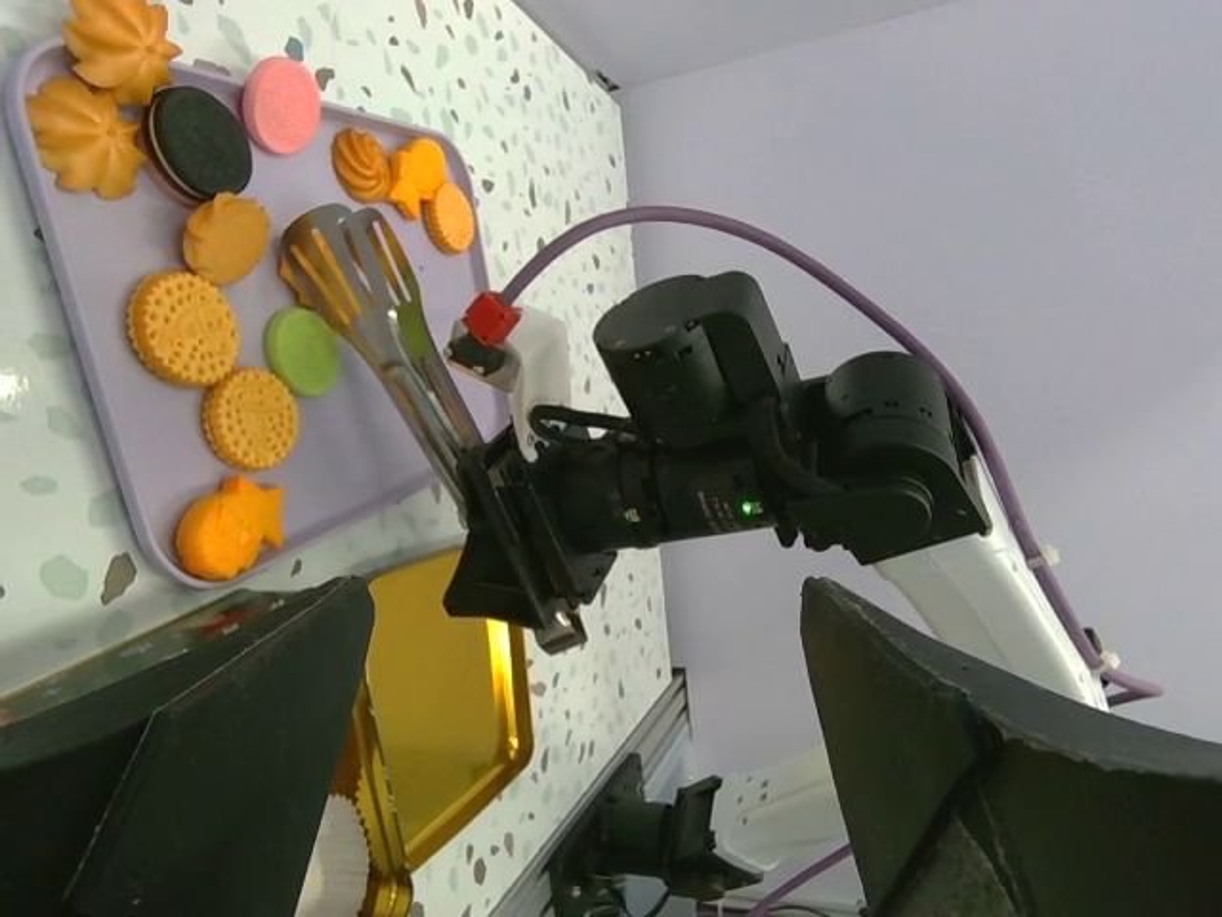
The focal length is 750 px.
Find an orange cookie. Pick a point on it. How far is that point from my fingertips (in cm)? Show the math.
Where the fingertips would meet: pixel (582, 587), depth ≈ 14.8 cm
Orange cookie: pixel (184, 335), depth ≈ 30.9 cm
Forward = object depth - fingertip depth = 30.9 - 14.8 = 16.1 cm
Right of the fingertips ≈ -17.6 cm
Down from the fingertips ≈ -7.9 cm
Straight-line distance = sqrt(forward^2 + right^2 + down^2) = sqrt(16.1^2 + (-17.6)^2 + (-7.9)^2) = 25.1 cm
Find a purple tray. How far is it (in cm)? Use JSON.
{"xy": [354, 463], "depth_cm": 41.6}
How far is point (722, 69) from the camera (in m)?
0.874
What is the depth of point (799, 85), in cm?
84.6
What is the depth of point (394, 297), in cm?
36.9
